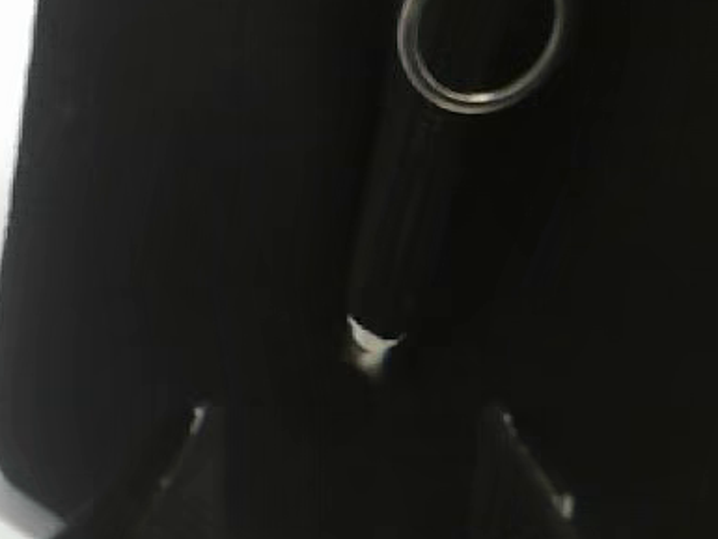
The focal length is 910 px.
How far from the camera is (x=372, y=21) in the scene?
14.9 cm

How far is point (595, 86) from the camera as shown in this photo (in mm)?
141

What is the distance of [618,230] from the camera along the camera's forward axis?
14.5 centimetres

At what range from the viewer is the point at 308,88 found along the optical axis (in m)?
0.155

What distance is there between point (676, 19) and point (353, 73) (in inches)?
2.00

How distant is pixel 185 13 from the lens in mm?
156

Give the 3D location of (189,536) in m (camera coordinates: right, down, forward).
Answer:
(-0.018, 0.028, 0.097)

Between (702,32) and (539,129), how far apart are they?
0.088 feet

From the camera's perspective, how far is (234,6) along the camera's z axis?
154mm

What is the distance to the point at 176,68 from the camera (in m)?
0.160

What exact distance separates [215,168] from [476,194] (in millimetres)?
48

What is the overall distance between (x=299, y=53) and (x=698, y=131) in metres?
0.065

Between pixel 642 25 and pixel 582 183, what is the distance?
0.083 feet

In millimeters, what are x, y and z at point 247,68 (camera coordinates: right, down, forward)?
(-19, -35, 157)

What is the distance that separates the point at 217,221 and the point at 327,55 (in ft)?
0.122

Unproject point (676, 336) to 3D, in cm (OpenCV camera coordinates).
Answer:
(5.0, 1.1, 14.7)

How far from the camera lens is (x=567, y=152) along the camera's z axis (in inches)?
5.69

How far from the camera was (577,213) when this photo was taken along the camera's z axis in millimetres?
147
